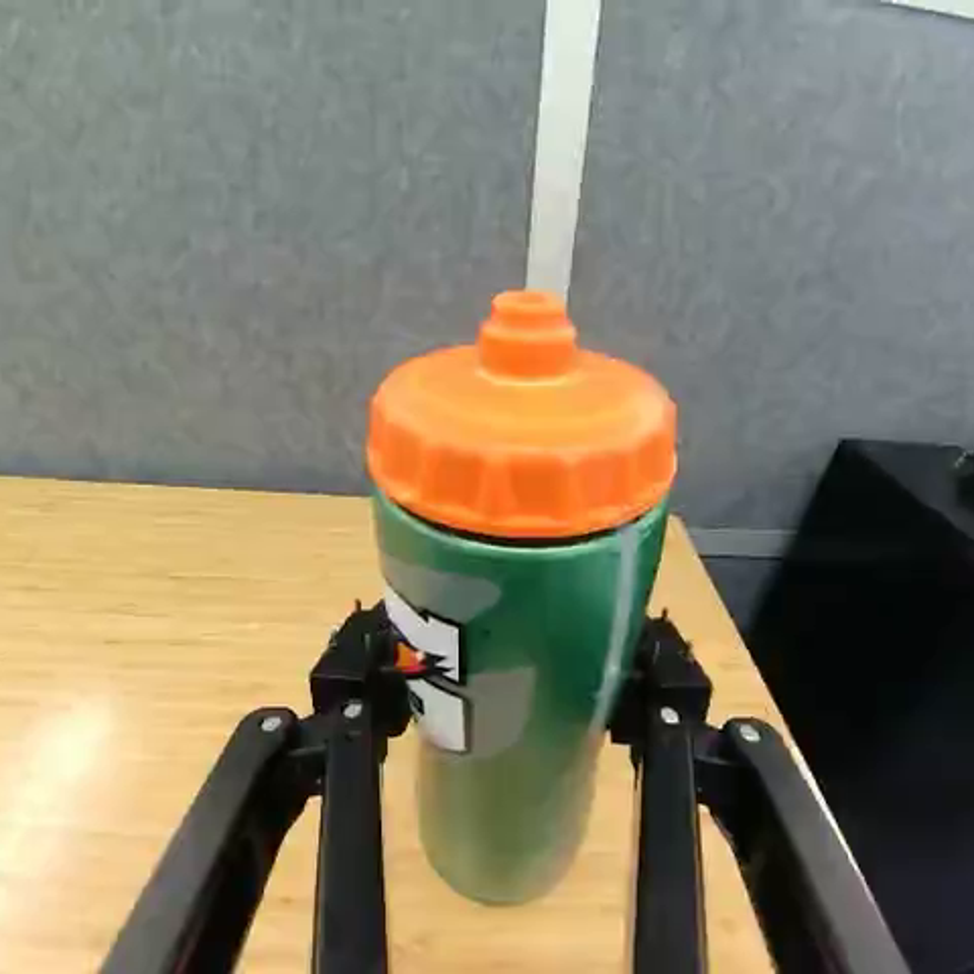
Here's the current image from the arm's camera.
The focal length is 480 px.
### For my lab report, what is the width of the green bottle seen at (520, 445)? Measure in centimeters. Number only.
6.1

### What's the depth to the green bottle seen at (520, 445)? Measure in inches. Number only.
3.4

